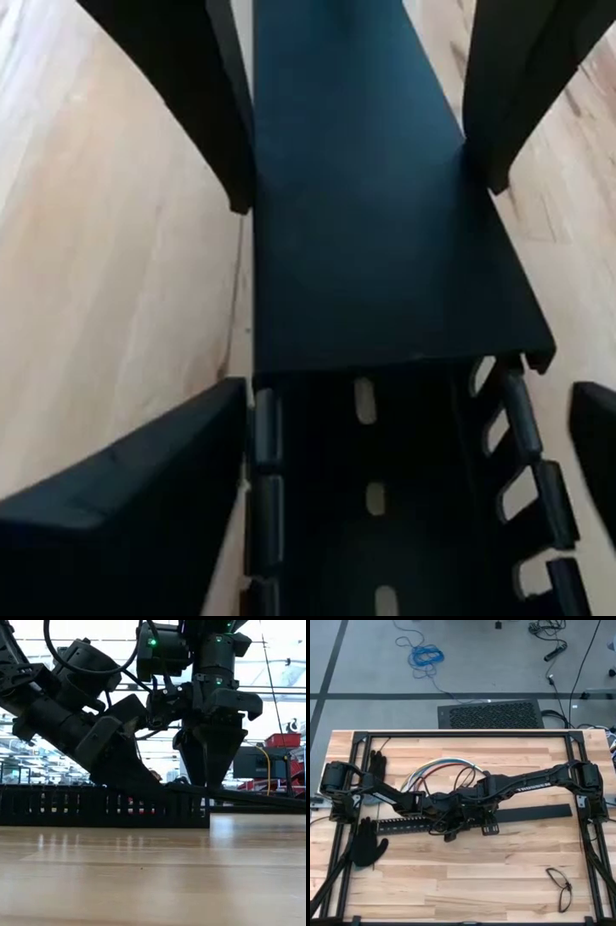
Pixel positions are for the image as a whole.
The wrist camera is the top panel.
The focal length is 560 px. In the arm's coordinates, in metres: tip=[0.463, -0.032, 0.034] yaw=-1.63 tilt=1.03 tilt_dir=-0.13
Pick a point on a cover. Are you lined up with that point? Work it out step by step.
Cover: pixel (378, 223)
Spot straight below the gripper: (415, 409)
Error right in the image: about -0.010 m
Error up in the image: about 0.027 m
Image right, in the arm's axes = (cos(yaw), sin(yaw)) = (cos(-1.63), sin(-1.63)) = (-0.059, -0.998)
Image up, in the arm's axes = (-sin(yaw), cos(yaw)) = (0.998, -0.059)
Move = error right * image right + error up * image up = -0.010 * (-0.059, -0.998) + 0.027 * (0.998, -0.059) = (0.028, 0.008) m
Target = tip + move = (0.463, -0.032) + (0.028, 0.008) = (0.491, -0.024) m
Distance to move = sqrt(0.028^2 + 0.008^2) = 0.029 m
Lined up (within 0.02 m)? 0.029 >= 0.02, so no
